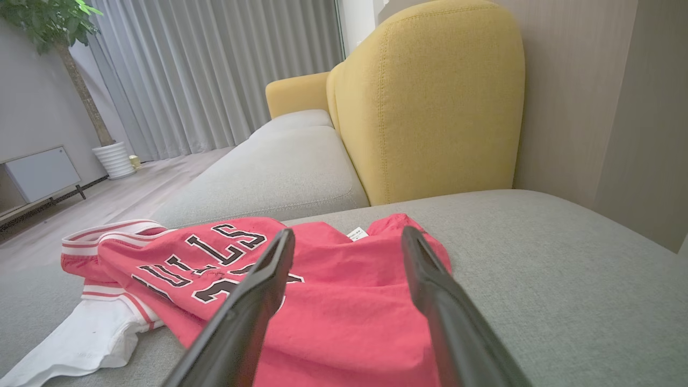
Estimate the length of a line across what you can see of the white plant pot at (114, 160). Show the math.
Real size ≈ 27.0 cm
Edges: (103, 165), (127, 155)
Size in the image = √((127 - 103)² + (165 - 155)²) = 26 px
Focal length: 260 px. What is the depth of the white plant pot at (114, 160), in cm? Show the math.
Distance from the camera = focal length × real size / size in the image = 260 × 27.0 / 26 = 270.0 cm
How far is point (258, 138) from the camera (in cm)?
137.0
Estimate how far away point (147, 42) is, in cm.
304.9
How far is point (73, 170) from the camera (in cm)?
223.1
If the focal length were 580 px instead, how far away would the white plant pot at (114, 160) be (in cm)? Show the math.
Distance from the camera = focal length × real size / size in the image = 580 × 27.0 / 26 = 602.3 cm
